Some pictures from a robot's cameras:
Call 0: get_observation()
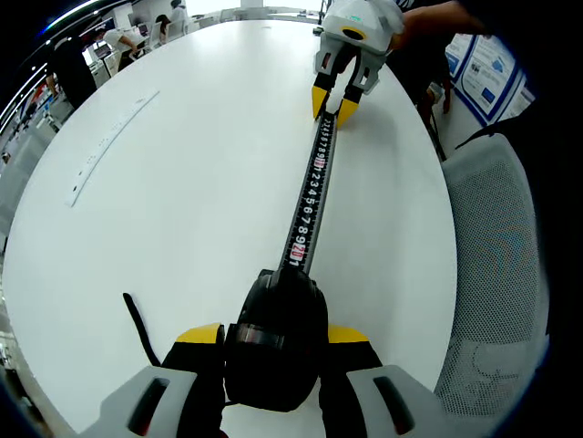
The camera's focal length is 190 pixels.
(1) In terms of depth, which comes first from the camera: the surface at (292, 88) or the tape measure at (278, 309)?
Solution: tape measure at (278, 309)
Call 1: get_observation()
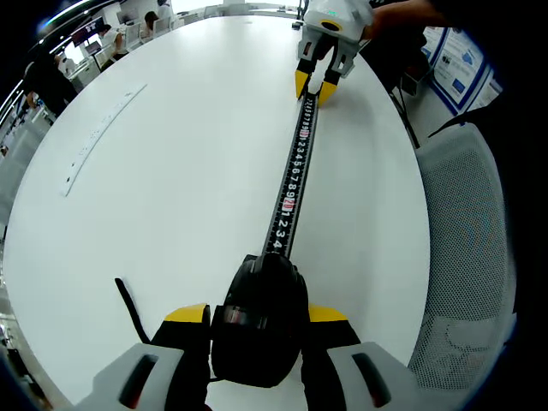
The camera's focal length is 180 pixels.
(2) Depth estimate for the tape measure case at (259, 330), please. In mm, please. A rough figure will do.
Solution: 70
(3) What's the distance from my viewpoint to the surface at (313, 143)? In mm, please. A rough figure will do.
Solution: 216
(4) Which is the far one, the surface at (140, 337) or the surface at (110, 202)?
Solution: surface at (110, 202)
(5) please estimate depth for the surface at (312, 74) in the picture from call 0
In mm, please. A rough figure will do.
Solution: 309
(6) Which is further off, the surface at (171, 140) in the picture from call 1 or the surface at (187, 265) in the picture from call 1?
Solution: surface at (171, 140) in the picture from call 1
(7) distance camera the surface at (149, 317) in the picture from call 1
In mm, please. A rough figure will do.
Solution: 138
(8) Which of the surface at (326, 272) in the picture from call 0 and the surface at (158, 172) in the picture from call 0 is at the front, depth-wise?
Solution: surface at (326, 272) in the picture from call 0
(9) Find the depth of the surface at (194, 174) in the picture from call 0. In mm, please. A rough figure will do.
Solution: 198
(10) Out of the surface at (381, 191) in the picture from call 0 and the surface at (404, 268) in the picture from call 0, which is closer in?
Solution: surface at (404, 268) in the picture from call 0
